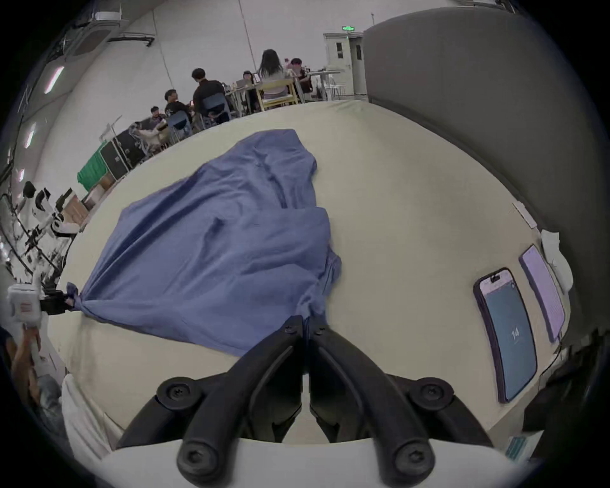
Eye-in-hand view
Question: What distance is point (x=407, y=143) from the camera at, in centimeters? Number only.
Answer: 39.6

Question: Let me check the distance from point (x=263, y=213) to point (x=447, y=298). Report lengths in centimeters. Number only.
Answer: 27.1

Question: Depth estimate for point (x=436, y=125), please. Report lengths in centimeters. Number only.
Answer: 44.4

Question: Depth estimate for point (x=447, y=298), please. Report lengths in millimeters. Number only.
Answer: 156

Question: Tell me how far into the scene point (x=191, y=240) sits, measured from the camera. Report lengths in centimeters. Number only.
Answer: 27.0

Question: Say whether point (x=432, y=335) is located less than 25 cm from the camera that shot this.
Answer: Yes.

